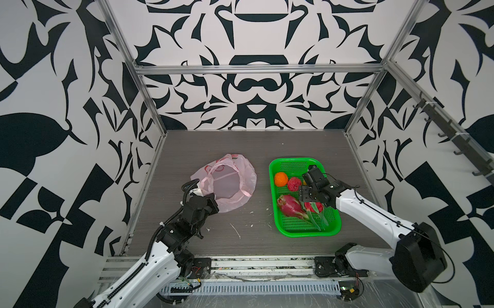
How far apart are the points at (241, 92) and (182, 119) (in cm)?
42.3
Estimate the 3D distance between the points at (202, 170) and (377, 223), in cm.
71.6
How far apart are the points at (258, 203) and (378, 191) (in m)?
0.642
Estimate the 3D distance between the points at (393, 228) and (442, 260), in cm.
11.3
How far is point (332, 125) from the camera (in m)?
1.252
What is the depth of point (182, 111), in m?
1.174
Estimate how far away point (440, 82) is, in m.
0.715
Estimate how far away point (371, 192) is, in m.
1.010
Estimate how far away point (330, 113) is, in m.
1.208
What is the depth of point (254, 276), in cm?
74.3
